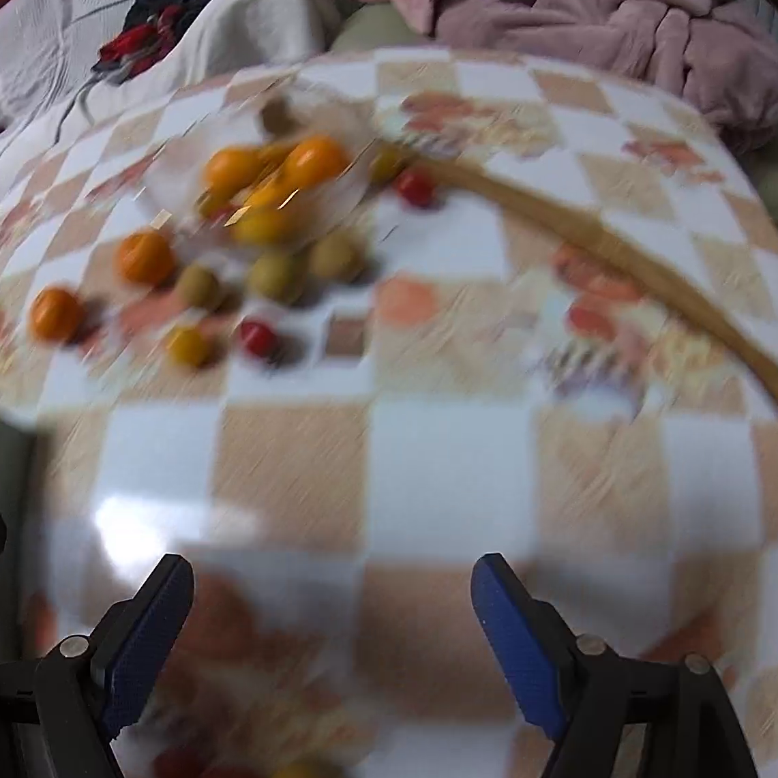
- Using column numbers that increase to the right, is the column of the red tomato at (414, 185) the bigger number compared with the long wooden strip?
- No
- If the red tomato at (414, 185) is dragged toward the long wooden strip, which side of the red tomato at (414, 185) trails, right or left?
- Left
